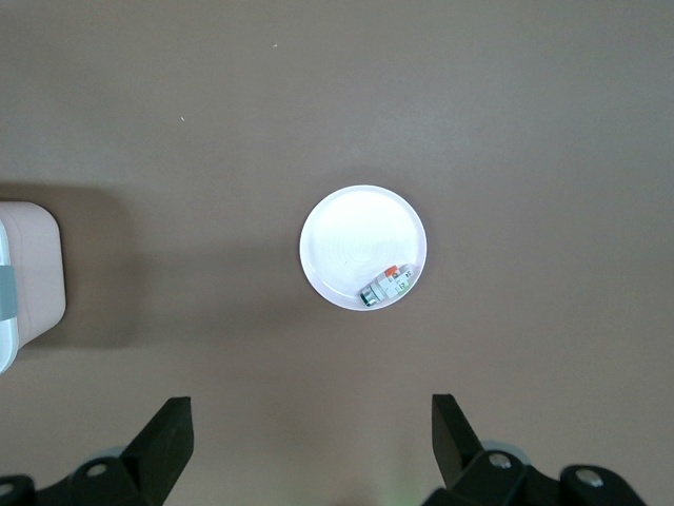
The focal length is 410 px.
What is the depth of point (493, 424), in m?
0.65
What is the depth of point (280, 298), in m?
0.63
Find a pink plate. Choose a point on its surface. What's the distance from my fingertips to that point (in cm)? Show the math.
Where the fingertips would meet: pixel (312, 403), depth ~ 16.4 cm
Pink plate: pixel (348, 237), depth ~ 60.6 cm
Ahead = object depth - fingertip depth = 60.6 - 16.4 = 44.2 cm
Right of the fingertips ~ 2.4 cm
Down from the fingertips ~ -8.5 cm
Straight-line distance = sqrt(ahead**2 + right**2 + down**2) = sqrt(44.2**2 + 2.4**2 + (-8.5)**2) = 45.1 cm
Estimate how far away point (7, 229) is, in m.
0.49
